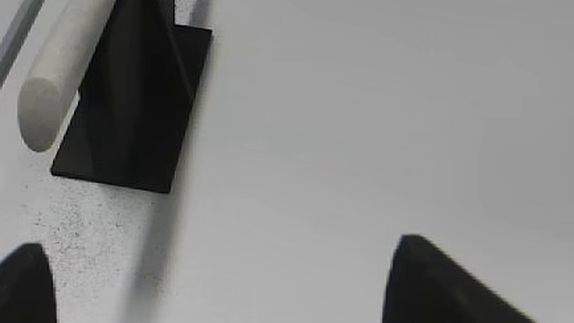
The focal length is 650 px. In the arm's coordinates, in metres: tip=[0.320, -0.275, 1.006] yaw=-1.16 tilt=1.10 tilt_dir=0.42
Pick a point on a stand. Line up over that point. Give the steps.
Stand: at (130, 89)
Going straight down, the gripper lands: below the image
Gap right in the image ≈ -0.054 m
Gap up in the image ≈ 0.220 m
Image right, in the arm's axes = (cos(yaw), sin(yaw)) = (cos(-1.16), sin(-1.16)) = (0.399, -0.917)
Image up, in the arm's axes = (-sin(yaw), cos(yaw)) = (0.917, 0.399)
Move = gap right × image right + gap up × image up = -0.054 × (0.399, -0.917) + 0.220 × (0.917, 0.399) = (0.180, 0.137) m
New position = tip + move = (0.320, -0.275) + (0.180, 0.137) = (0.500, -0.138) m
Distance to move = √(0.180² + 0.137²) = 0.226 m
Already lined up (within 0.02 m)? 0.226 ≥ 0.02, so no
